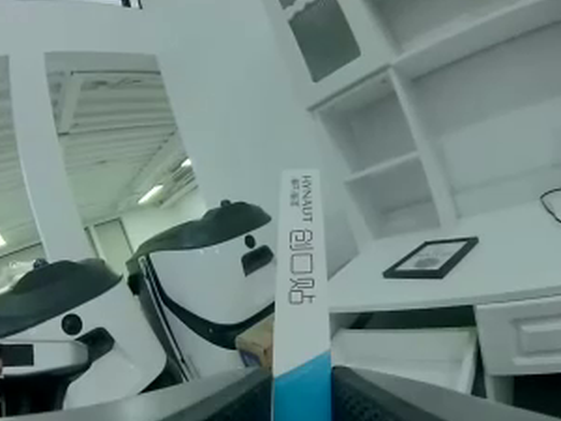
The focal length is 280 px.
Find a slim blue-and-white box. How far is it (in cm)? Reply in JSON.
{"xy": [298, 313], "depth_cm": 11.6}
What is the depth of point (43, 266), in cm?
54.9
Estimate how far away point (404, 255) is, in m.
0.72
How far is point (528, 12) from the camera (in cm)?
47.9
